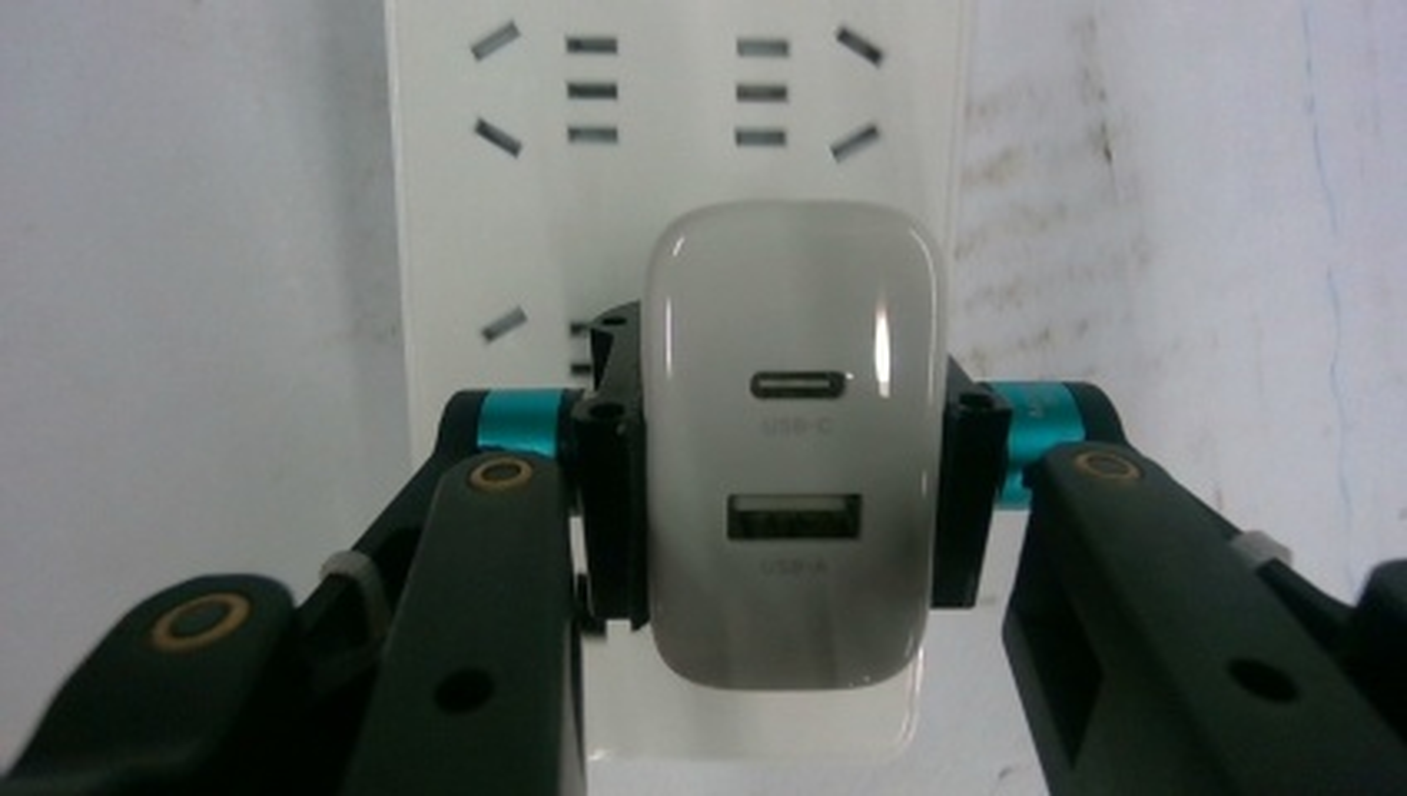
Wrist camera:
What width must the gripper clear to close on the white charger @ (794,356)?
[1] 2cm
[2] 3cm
2
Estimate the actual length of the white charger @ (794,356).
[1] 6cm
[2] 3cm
1
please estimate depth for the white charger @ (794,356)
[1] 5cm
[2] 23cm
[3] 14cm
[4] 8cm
4
